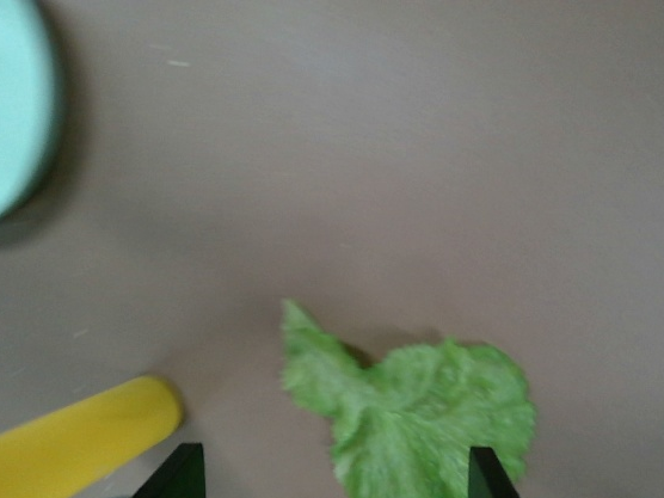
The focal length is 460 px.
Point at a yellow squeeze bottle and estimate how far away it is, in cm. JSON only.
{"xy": [45, 460], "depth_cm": 22.4}
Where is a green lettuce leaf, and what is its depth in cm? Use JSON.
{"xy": [409, 415], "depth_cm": 26.8}
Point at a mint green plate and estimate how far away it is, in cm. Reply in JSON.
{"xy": [22, 68], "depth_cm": 32.0}
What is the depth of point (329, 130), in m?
0.276
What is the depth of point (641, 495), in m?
0.252
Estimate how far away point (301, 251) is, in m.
0.288
